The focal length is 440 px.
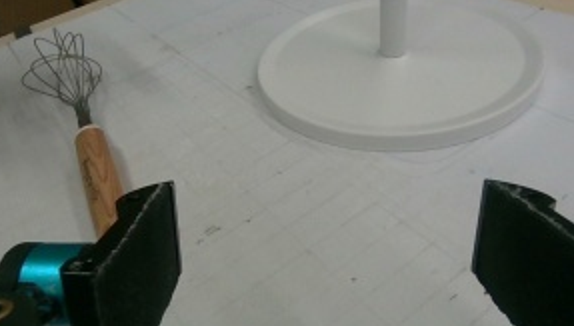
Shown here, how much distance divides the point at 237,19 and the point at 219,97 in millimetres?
144

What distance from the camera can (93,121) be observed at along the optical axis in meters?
0.344

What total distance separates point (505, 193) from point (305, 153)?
0.189 meters

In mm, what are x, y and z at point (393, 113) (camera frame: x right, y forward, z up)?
(67, 280, 31)

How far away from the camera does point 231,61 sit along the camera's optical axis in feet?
1.266

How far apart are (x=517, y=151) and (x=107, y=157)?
0.247 metres

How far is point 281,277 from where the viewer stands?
209 mm

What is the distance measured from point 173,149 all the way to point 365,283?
0.545ft

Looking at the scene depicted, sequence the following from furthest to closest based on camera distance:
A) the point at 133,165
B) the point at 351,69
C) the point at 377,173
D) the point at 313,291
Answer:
1. the point at 351,69
2. the point at 133,165
3. the point at 377,173
4. the point at 313,291

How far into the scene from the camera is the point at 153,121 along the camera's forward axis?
33.2 centimetres

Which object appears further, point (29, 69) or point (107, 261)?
point (29, 69)

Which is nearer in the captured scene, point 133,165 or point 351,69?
point 133,165

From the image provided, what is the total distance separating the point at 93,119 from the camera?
1.134 ft

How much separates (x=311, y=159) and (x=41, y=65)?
1.061 ft

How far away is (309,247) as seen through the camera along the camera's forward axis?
221mm

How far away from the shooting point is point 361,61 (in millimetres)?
334

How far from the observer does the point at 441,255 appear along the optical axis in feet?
0.678

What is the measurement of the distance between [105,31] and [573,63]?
439 millimetres

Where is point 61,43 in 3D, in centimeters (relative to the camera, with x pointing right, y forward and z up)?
(-24.4, 47.3, 12.9)

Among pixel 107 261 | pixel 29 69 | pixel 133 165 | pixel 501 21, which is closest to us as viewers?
pixel 107 261

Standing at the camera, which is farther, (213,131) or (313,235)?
(213,131)

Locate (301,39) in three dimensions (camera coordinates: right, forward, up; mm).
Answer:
(12, 377, 105)

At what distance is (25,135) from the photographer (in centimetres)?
34.3
